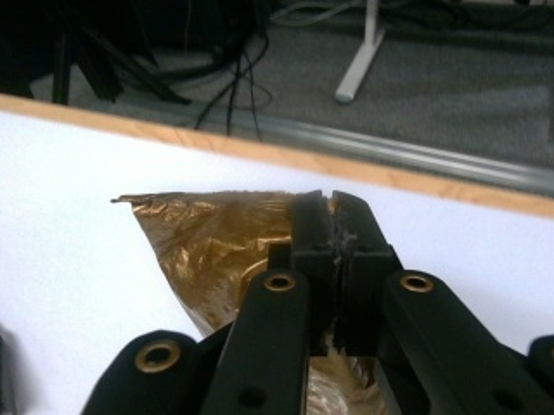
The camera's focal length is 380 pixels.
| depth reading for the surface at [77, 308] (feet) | 1.0 |
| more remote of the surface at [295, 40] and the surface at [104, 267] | surface at [295, 40] |
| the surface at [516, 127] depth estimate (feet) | 4.0 |
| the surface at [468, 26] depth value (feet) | 5.3 |
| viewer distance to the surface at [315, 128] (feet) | 4.4 |
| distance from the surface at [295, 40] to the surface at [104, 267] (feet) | 5.3 |
